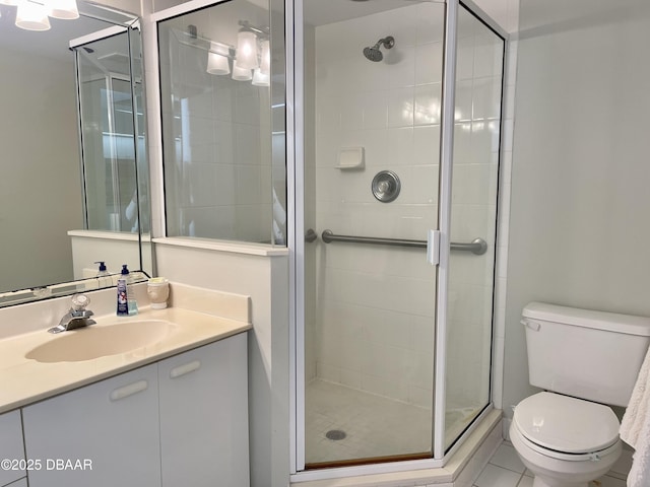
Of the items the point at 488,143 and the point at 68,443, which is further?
the point at 488,143

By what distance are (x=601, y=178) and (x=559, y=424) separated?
1081 mm

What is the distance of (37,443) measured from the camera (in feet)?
3.69

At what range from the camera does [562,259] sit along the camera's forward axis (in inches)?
85.7

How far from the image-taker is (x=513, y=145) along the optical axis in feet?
7.45

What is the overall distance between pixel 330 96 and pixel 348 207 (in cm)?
55

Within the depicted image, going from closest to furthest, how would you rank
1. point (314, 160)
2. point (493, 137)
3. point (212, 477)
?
1. point (212, 477)
2. point (314, 160)
3. point (493, 137)

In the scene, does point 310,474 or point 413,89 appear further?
point 413,89

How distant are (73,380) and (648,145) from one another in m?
2.28

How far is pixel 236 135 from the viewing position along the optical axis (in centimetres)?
204

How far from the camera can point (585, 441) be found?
1.67m

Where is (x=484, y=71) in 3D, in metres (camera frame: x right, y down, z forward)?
(0.74, -0.80, 2.13)

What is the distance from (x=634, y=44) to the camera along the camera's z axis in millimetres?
1931

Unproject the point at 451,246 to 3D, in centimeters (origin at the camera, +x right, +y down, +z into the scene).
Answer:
(54, 1, 196)

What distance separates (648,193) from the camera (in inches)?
76.8

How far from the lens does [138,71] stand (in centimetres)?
196

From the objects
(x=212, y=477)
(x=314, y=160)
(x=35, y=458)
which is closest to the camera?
(x=35, y=458)

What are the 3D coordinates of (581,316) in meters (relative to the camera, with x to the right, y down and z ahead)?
(1.12, 0.32, 2.01)

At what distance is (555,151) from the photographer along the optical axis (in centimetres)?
215

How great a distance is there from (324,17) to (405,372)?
66.9 inches

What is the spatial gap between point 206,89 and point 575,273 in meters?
1.89

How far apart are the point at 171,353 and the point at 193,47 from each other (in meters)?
1.34

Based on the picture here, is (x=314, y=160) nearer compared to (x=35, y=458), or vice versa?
(x=35, y=458)
